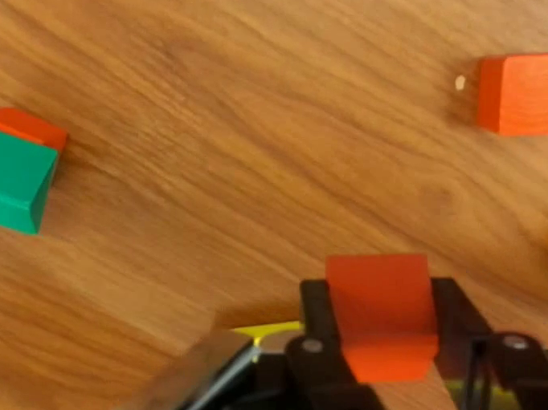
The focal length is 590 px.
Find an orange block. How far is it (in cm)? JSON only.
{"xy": [530, 83], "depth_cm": 22.2}
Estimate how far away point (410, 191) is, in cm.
26.9
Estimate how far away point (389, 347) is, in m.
0.155
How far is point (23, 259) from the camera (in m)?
0.289
